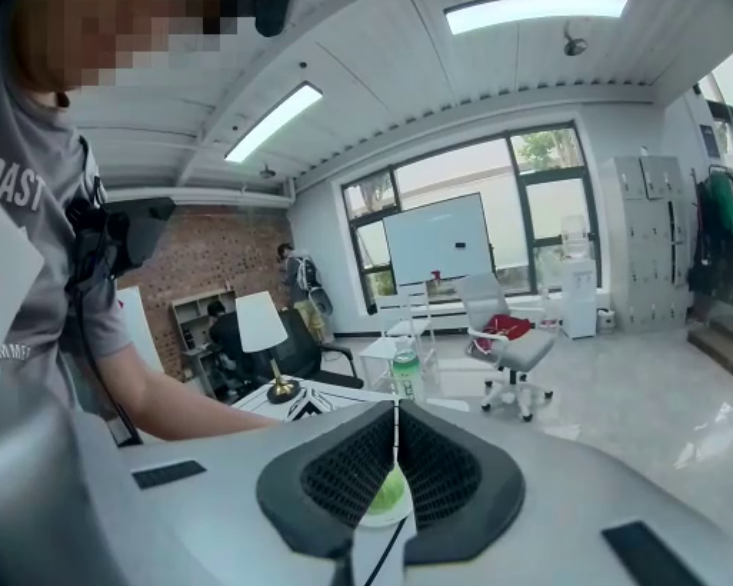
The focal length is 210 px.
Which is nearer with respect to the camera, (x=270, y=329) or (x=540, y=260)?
(x=270, y=329)

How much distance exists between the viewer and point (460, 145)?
240.0 cm

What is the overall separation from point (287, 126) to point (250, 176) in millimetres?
1256

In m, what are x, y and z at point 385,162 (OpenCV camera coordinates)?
(0.235, -1.910, 2.881)

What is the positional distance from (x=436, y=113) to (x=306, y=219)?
2.616 m

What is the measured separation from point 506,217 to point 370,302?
8.001 ft

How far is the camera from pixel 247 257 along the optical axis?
3.166 meters

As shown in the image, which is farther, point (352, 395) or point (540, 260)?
point (540, 260)

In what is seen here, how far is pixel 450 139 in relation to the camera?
233.1 cm

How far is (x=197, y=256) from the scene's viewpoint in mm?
2530

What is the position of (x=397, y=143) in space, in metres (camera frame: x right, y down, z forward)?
(0.372, -1.981, 2.521)

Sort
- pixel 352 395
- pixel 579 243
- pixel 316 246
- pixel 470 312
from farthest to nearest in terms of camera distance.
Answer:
pixel 316 246 > pixel 579 243 > pixel 470 312 > pixel 352 395

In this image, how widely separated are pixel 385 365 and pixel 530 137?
3394mm

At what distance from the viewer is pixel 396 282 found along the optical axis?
8.811 feet

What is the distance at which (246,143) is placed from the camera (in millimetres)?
1651

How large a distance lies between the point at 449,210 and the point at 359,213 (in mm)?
1672

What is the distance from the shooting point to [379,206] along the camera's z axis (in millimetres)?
3226

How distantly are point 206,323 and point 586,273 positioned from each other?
14.147 feet

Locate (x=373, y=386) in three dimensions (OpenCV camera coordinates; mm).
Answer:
(59, 938, 2063)

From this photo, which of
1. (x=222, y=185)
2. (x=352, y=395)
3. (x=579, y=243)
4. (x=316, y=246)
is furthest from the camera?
(x=316, y=246)

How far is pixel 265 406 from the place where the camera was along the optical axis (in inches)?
27.37

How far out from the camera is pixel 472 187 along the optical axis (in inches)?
97.99

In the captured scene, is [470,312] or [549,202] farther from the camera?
[549,202]
